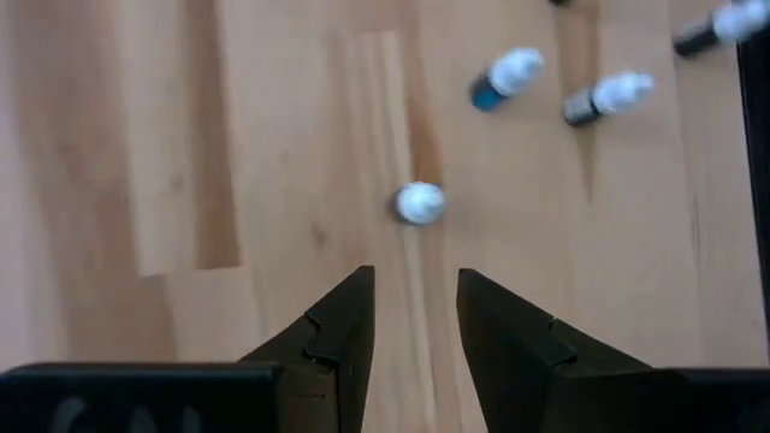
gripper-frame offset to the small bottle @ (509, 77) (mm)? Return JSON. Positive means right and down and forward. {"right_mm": 45, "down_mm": -56, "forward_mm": 93}
